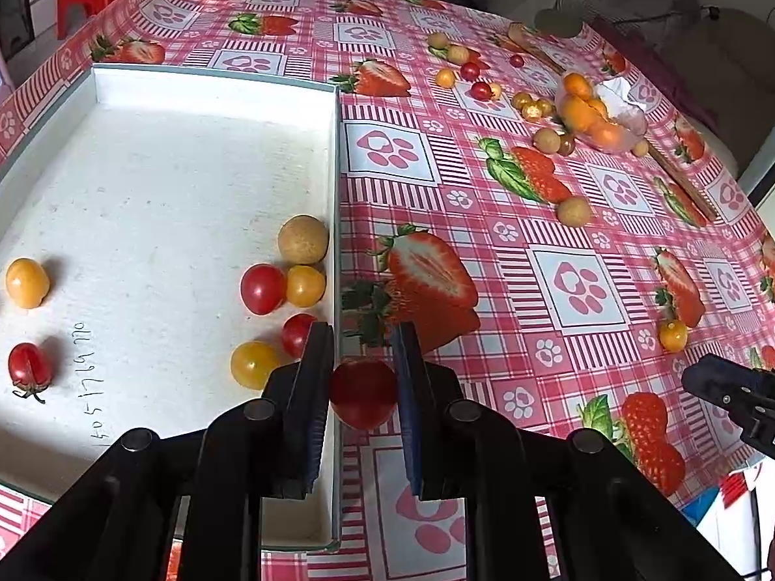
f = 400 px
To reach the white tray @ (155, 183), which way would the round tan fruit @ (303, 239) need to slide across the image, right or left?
Left
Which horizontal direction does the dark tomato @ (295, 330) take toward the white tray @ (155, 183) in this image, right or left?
Left
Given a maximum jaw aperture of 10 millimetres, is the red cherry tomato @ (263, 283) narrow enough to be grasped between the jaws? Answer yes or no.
No
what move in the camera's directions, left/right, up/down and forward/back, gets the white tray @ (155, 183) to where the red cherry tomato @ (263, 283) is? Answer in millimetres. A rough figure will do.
84 millimetres to the right, 54 millimetres down, 47 millimetres back
